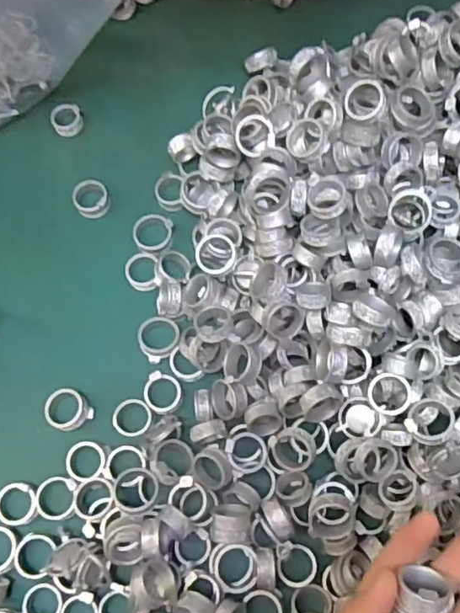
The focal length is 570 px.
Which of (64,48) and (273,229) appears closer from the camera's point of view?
(273,229)

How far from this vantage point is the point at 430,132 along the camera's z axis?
38.8 centimetres

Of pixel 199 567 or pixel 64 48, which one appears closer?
pixel 199 567

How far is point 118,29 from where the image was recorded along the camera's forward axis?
48.7 cm

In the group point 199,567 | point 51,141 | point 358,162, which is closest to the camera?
point 199,567

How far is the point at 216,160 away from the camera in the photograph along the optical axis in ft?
1.312

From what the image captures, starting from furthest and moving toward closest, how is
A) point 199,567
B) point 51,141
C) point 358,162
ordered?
point 51,141 → point 358,162 → point 199,567

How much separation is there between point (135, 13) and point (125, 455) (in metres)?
0.354

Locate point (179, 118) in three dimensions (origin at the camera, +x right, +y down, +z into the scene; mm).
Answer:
(-39, -146, 467)

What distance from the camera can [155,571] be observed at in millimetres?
319

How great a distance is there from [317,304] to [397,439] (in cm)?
9.5

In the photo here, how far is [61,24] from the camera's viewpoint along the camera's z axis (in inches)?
18.81

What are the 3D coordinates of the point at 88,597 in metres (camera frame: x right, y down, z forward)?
(-0.083, 0.172, 0.329)

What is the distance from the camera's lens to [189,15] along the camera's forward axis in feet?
1.609

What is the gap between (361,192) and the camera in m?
0.370

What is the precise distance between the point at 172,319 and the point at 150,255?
52 millimetres

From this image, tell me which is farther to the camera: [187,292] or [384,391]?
[187,292]

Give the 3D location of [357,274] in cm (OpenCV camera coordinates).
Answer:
(7.8, -1.9, 34.9)

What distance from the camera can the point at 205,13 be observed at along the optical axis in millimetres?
489

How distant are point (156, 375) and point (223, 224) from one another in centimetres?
11.1

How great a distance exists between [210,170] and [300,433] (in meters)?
0.186

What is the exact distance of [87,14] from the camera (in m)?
0.483

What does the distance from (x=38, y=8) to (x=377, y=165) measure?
29.7cm
